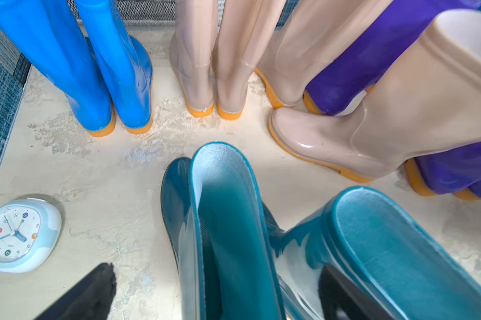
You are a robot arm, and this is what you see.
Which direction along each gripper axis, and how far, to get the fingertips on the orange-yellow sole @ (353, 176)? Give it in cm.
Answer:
27.6 to the right, then 13.7 down, then 29.8 forward
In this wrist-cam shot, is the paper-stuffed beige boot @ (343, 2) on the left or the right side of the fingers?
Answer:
right
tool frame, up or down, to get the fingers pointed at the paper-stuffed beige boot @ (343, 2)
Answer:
up
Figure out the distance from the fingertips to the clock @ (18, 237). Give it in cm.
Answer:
37.2
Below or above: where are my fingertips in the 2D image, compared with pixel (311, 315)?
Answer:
above
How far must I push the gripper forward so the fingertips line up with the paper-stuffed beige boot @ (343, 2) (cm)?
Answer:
32.5
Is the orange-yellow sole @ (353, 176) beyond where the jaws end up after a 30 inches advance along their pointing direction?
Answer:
nope
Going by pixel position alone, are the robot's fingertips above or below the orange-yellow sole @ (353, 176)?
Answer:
below
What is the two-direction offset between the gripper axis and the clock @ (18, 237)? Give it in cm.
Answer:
29.6 to the left, then 15.4 down
